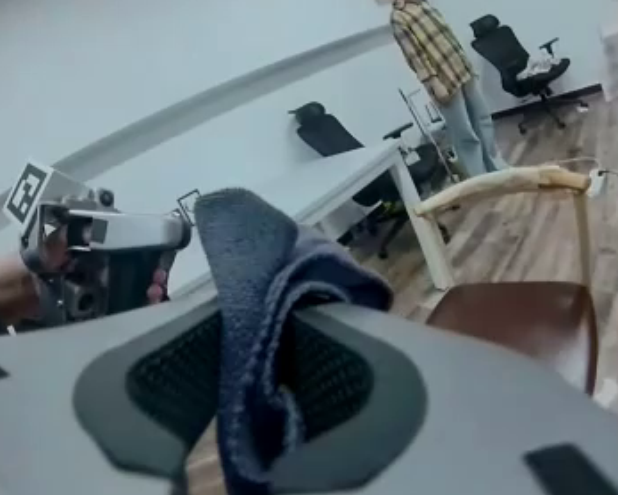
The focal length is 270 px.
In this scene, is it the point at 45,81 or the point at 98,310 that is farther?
the point at 45,81

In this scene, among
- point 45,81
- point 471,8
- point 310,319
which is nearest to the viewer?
point 310,319

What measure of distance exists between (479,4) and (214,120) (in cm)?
293.4

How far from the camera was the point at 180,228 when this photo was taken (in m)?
0.193

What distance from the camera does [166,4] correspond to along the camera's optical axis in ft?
3.543

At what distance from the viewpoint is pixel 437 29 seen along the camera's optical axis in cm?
123.7

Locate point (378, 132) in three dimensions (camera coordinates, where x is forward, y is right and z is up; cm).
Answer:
(217.2, 62.8, 95.5)

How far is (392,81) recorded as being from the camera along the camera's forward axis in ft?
7.164

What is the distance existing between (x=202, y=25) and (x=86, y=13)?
2.545ft

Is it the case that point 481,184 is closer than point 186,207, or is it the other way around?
point 481,184

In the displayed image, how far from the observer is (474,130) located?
1591 millimetres

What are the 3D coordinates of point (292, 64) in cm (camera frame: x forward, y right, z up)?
(168.8, -8.3, 134.0)

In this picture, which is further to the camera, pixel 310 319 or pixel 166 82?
pixel 166 82

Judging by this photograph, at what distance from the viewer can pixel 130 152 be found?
130.3 cm

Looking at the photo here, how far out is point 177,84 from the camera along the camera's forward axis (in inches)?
49.20

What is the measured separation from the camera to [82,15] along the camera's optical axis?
0.849 meters

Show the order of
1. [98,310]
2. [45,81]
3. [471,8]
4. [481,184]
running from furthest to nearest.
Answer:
[471,8]
[45,81]
[481,184]
[98,310]

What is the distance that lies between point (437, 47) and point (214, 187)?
165.1cm

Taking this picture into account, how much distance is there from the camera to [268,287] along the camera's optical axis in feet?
0.297

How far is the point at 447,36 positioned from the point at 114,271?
197.1 cm

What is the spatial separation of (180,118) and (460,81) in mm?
1774

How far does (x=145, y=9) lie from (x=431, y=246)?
6.949 feet

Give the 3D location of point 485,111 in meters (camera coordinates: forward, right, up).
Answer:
(1.516, 1.215, 0.813)
